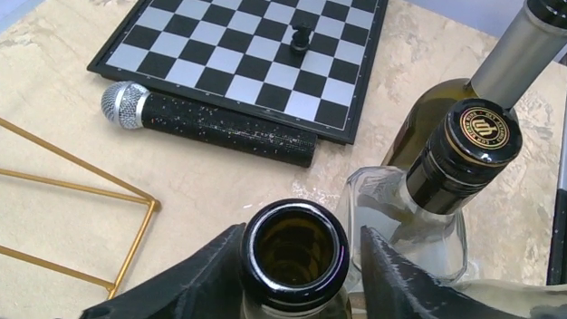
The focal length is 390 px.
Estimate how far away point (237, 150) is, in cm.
43.8
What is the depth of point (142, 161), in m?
0.42
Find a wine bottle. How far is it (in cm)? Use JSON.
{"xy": [562, 3], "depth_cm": 16.6}
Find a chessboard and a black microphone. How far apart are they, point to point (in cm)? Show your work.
Chessboard: pixel (198, 42), depth ≈ 48.2 cm
Black microphone: pixel (138, 109), depth ≈ 40.1 cm
Difference across the image ≈ 10.3 cm
Depth difference = 48.2 − 40.1 = 8.1 cm
Total distance = √(difference across the image² + depth difference²) = √(10.3² + 8.1²) = 13.1 cm
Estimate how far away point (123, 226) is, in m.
0.38
